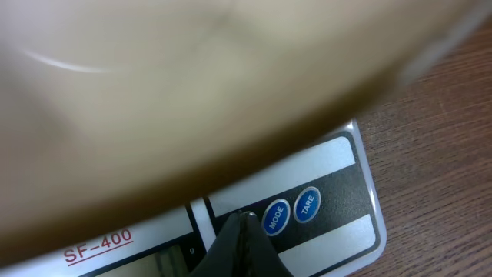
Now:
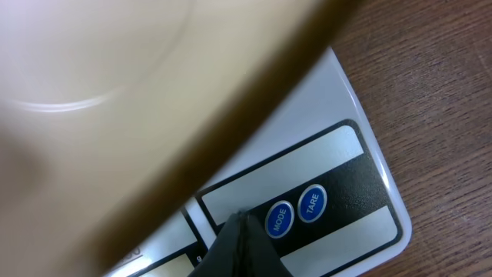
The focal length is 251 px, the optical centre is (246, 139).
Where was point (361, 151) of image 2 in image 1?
[353, 162]
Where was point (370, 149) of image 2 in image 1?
[360, 160]
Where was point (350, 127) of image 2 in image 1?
[346, 138]
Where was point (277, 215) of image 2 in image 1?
[275, 213]
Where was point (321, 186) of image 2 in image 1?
[317, 189]
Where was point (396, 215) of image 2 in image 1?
[376, 224]
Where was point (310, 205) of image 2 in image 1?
[306, 206]
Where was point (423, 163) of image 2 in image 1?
[394, 183]
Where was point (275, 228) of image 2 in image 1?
[271, 226]
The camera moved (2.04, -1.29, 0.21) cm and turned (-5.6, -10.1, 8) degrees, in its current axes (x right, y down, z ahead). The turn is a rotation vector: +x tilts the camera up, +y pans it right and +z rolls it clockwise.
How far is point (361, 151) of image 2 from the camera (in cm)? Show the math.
Same point in image 1: (353, 162)
Lens distortion: small
With the camera's turn undone = (353, 162) rotated by (5.6, 10.1, -8) degrees = (411, 119)
Parallax in x = 411 - 361 = 50 px
Pixels from centre = 411 - 246 = 165 px
Depth = (focal length * move right - pixels from centre * move ahead) / parallax = (251 * 2.04 - 165 * 0.21) / 50 = (512.04 - 34.65) / 50 = 477.39 / 50 = 9.5 cm
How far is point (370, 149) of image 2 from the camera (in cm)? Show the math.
Same point in image 1: (360, 160)
Lens distortion: small
With the camera's turn undone = (360, 160) rotated by (5.6, 10.1, -8) degrees = (419, 115)
Parallax in x = 419 - 370 = 49 px
Pixels from centre = 419 - 246 = 173 px
Depth = (focal length * move right - pixels from centre * move ahead) / parallax = (251 * 2.04 - 173 * 0.21) / 49 = (512.04 - 36.33) / 49 = 475.71 / 49 = 9.7 cm
